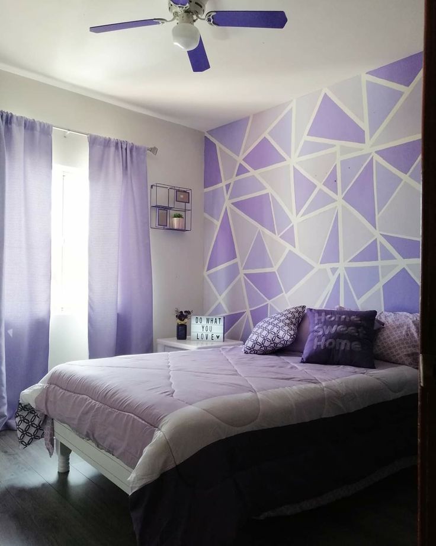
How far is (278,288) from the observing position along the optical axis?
12.9ft

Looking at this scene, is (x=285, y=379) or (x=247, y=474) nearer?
(x=247, y=474)

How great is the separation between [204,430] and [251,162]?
120 inches

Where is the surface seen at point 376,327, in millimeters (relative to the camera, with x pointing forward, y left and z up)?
(2887, -1019, -349)

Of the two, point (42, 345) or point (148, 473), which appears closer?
point (148, 473)

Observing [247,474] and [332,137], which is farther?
[332,137]

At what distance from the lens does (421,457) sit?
0.56m

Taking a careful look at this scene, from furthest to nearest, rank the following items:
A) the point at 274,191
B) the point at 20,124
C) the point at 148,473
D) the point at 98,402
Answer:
the point at 274,191
the point at 20,124
the point at 98,402
the point at 148,473

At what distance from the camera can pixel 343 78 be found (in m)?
3.45

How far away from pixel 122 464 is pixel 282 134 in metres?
3.03

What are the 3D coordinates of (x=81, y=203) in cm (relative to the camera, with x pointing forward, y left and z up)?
(392, 119, 60)

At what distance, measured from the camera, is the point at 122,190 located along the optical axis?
3951mm

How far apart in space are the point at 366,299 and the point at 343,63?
1.69 m

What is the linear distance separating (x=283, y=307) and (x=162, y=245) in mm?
1334

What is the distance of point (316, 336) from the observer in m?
2.90

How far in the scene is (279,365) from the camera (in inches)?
106

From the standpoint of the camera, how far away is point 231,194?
4.42m

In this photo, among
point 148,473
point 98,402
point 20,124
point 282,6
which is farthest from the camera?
point 20,124

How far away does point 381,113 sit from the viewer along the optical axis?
322 centimetres

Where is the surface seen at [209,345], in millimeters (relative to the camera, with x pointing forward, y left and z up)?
(3848, 74, -617)

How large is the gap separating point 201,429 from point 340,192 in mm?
2408

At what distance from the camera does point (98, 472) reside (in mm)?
2545

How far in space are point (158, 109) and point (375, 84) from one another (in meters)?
1.92
